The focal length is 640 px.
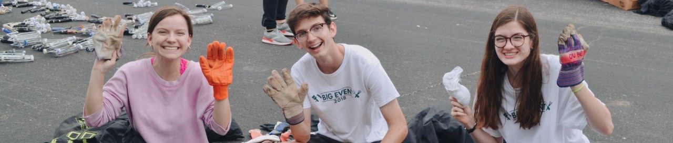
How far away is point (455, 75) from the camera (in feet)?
9.78

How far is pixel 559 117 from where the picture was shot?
2.98 meters

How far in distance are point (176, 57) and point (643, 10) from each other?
6374 millimetres

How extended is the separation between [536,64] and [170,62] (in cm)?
175

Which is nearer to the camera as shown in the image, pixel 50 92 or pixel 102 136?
pixel 102 136

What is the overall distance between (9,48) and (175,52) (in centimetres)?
442

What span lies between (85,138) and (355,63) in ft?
5.31

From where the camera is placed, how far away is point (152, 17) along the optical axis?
10.4ft

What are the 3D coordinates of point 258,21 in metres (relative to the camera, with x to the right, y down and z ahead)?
(-0.96, -0.62, 7.92)

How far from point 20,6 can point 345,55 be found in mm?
7310

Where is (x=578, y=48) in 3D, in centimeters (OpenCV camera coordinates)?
(98, -9, 261)

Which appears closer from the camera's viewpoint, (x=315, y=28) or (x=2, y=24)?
(x=315, y=28)

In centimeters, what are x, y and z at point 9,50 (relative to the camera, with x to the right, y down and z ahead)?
(-326, -21, 641)

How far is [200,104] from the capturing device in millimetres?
3193

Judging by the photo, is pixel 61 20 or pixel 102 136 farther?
pixel 61 20

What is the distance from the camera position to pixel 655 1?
751cm

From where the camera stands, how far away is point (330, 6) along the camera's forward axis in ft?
28.3

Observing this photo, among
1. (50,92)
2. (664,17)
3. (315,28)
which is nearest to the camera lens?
(315,28)

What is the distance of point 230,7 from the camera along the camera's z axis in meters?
8.66

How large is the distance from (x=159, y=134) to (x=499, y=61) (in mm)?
1719

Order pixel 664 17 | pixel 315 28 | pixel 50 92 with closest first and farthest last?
pixel 315 28, pixel 50 92, pixel 664 17

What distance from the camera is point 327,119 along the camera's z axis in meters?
3.35

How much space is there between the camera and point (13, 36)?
6.84 metres
